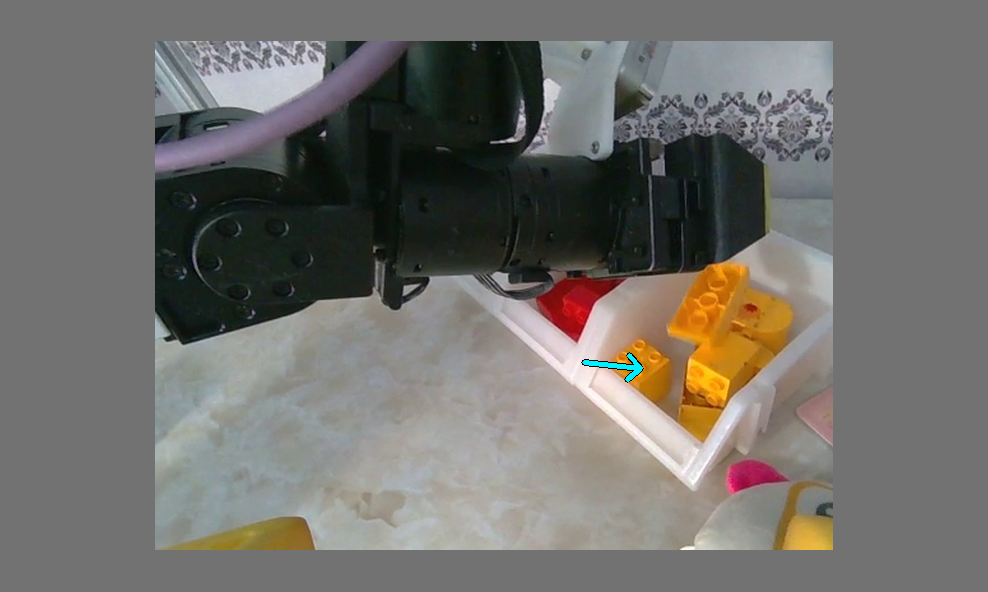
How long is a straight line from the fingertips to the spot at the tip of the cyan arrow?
27.9 cm

